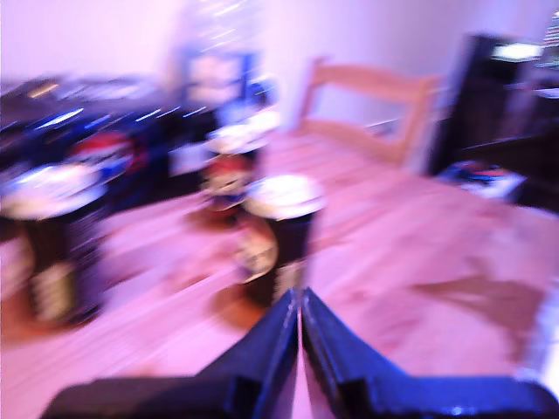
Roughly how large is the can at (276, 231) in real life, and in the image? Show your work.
Real size: about 12.4 cm
Endpoints: (257, 303), (291, 175)
Apparent size = sqrt((291 - 257)^2 + (303 - 175)^2) = 132 px
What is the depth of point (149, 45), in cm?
74.6
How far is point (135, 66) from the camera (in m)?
0.742
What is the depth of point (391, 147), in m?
0.899
